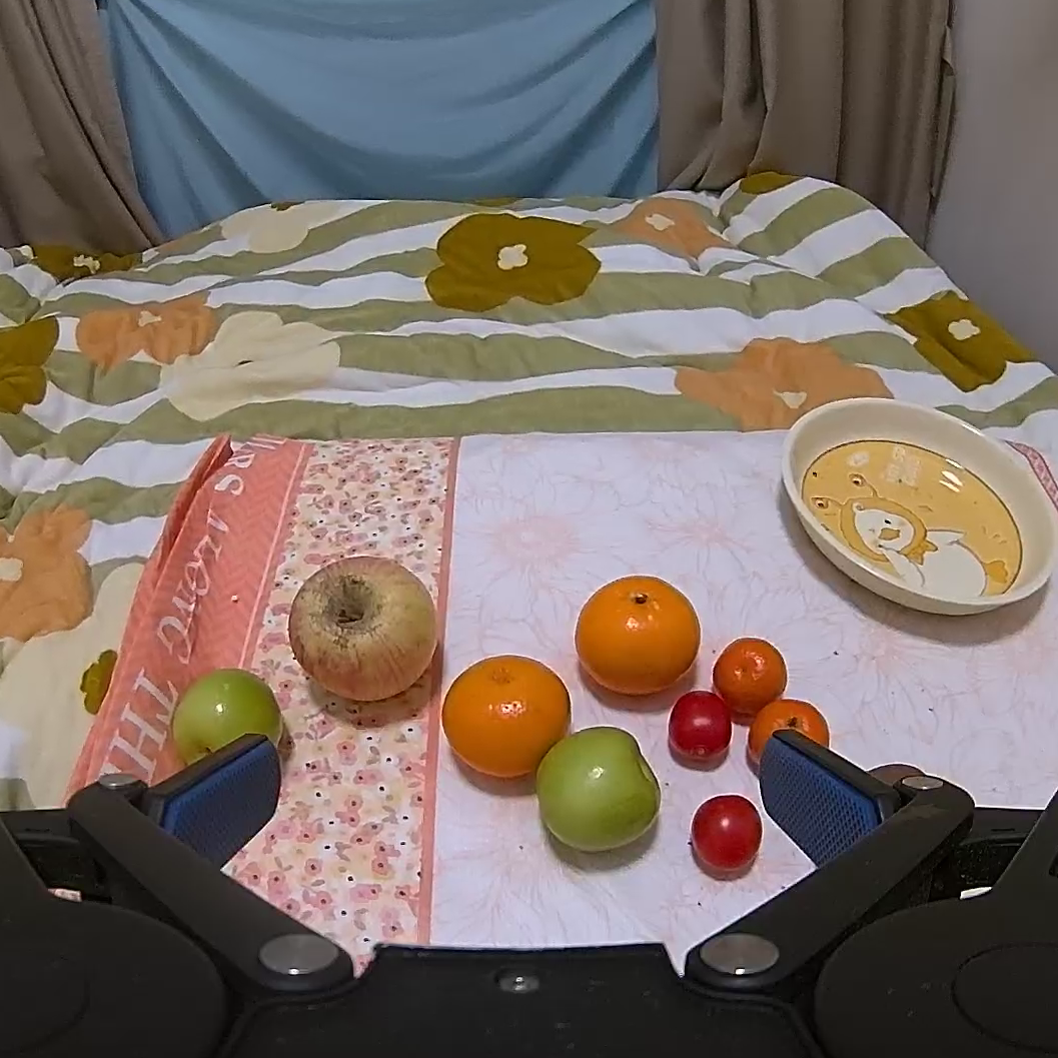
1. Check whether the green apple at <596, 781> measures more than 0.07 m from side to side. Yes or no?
no
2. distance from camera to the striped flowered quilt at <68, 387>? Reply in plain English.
Its depth is about 0.916 m.
